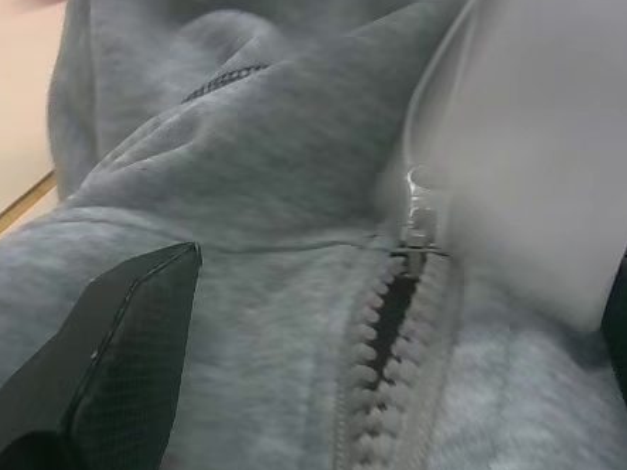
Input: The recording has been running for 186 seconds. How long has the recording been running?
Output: It has been running for 186 seconds.
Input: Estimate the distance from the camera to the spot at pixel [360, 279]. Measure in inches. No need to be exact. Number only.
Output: 4
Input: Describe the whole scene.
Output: A piece of soft grey fabric with a chunky-toothed zipper lies bunched up in front of the camera. Dark gripper parts show at the edges, and a smooth, pale, blurry shape covers much of the right side. A bit of a light tan surface is visible at the upper left.
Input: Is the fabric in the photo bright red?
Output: No, it isn't
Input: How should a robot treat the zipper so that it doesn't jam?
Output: Pull gently, keeping fabric clear
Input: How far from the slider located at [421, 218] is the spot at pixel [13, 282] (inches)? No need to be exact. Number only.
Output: 3
